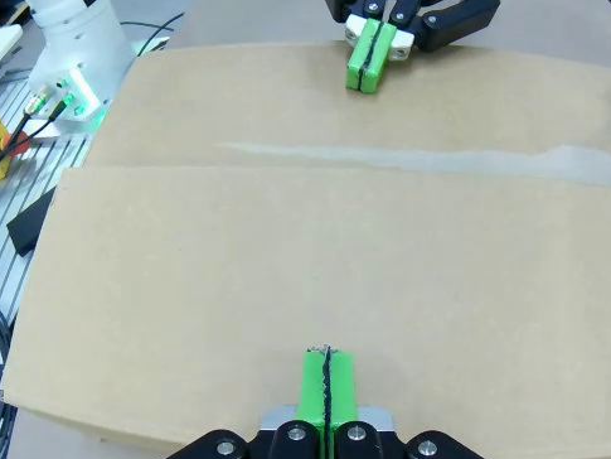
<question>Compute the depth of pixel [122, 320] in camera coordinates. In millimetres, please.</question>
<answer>About 170 millimetres</answer>
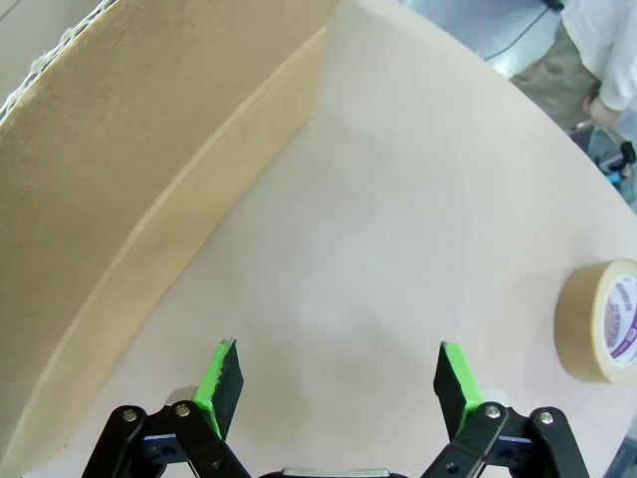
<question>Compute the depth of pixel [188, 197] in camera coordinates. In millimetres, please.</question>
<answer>About 173 millimetres</answer>
